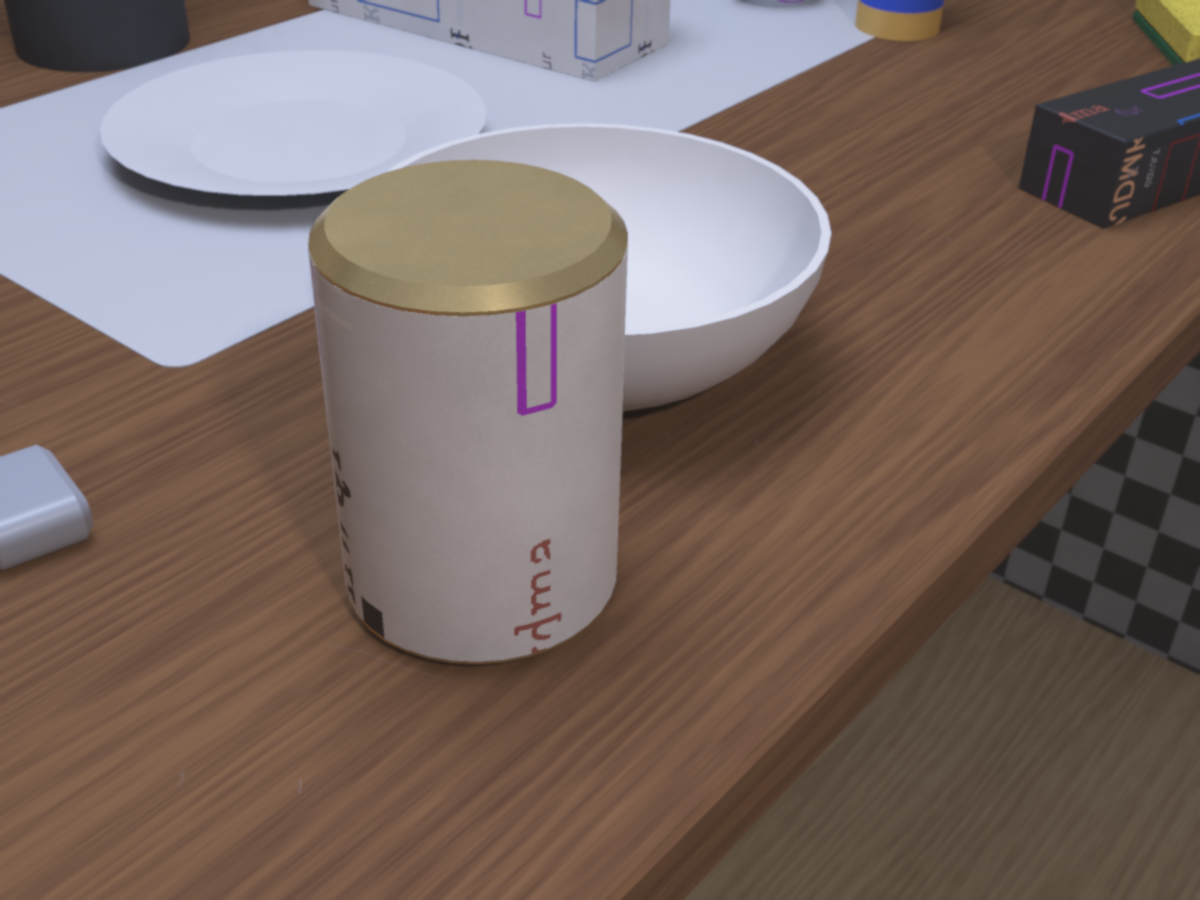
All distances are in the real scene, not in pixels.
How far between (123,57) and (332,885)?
0.522m

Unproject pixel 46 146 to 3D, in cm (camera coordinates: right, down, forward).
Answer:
(-24.6, -13.5, 61.8)

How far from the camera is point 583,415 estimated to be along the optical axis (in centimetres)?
32.3

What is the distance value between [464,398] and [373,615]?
0.079 m

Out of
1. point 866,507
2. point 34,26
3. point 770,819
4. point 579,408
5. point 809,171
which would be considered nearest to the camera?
point 579,408

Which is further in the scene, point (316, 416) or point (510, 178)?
point (316, 416)

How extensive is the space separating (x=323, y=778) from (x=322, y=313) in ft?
0.356

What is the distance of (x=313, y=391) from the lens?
461 mm

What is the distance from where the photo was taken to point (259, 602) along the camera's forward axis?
1.233 ft

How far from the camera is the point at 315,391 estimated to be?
46.1 centimetres

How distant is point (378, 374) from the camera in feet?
1.011

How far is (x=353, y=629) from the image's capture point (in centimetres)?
36.8

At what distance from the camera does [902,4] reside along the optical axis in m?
0.746

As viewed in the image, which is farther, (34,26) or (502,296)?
(34,26)

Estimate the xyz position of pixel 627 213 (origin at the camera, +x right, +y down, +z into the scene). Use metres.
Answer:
(0.010, -0.089, 0.522)

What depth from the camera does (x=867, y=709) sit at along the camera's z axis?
158.6 cm

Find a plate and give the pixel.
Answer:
(288, 121)

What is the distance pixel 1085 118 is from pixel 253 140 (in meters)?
0.356
